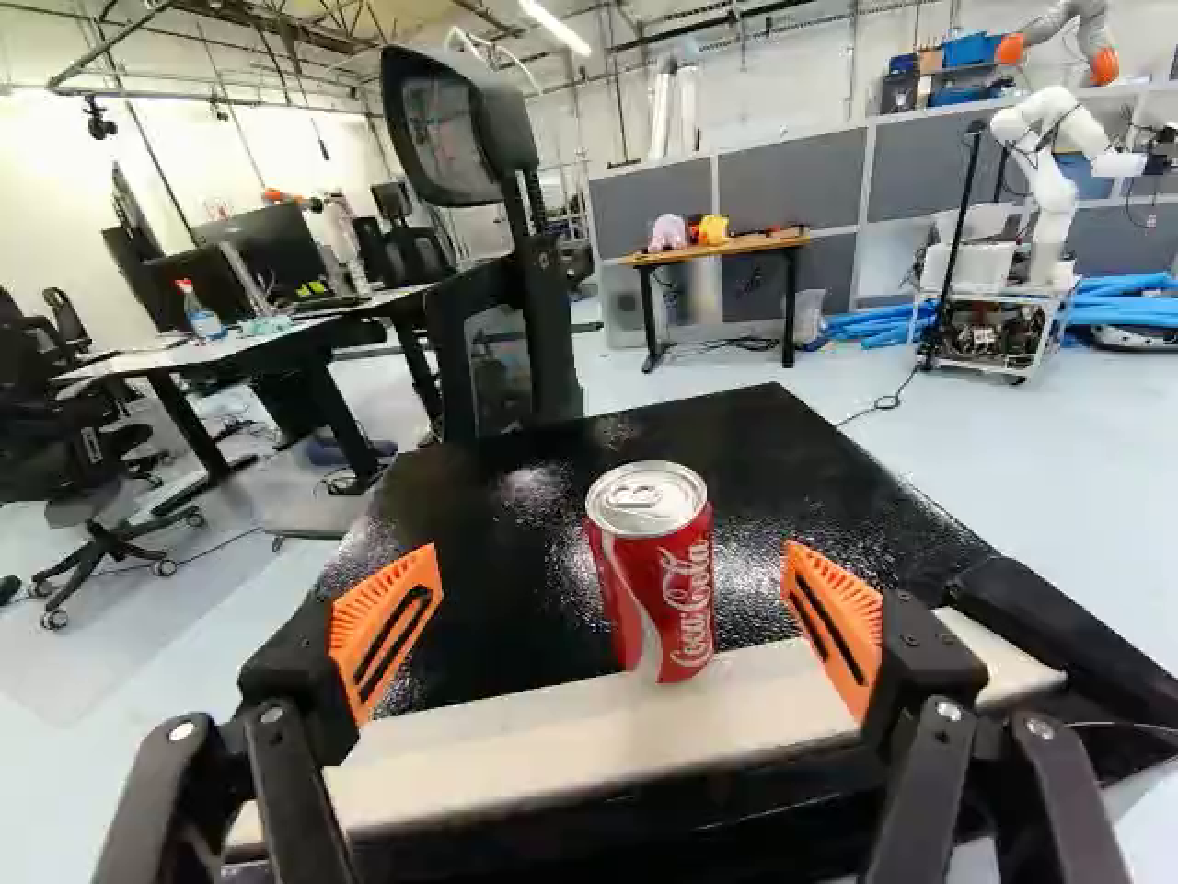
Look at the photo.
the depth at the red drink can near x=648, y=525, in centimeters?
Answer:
18.3 centimeters
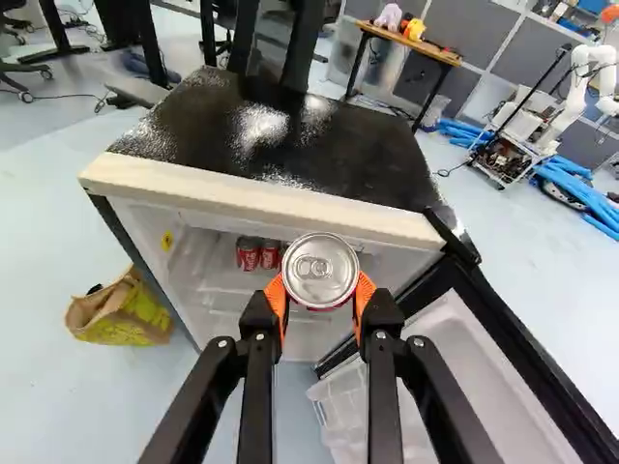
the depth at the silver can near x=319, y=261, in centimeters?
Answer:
17.6 centimeters
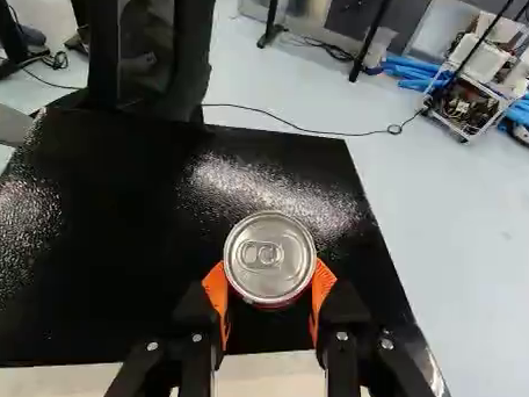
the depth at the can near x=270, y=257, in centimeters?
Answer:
17.7 centimeters
